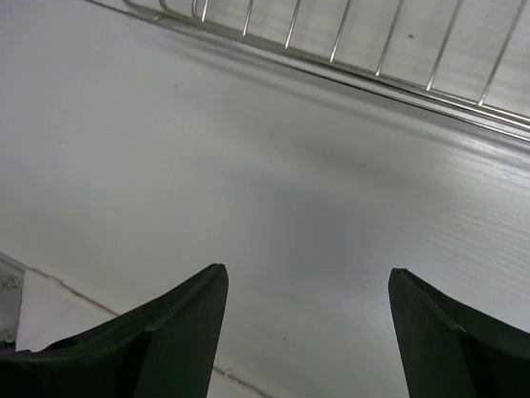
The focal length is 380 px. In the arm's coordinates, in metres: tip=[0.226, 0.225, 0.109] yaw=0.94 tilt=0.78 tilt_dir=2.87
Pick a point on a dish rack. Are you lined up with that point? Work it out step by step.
Dish rack: pixel (512, 63)
Spot straight below the gripper: (363, 229)
Error right in the image ≈ 0.087 m
Error up in the image ≈ 0.103 m
Image right, in the arm's axes = (cos(yaw), sin(yaw)) = (cos(0.94), sin(0.94)) = (0.590, 0.808)
Image up, in the arm's axes = (-sin(yaw), cos(yaw)) = (-0.808, 0.590)
Move = error right × image right + error up × image up = 0.087 × (0.590, 0.808) + 0.103 × (-0.808, 0.590) = (-0.032, 0.131) m
Target = tip + move = (0.226, 0.225) + (-0.032, 0.131) = (0.194, 0.356) m
Length of the move = √((-0.032)² + 0.131²) = 0.135 m
Lined up (within 0.02 m)? 0.135 ≥ 0.02, so no
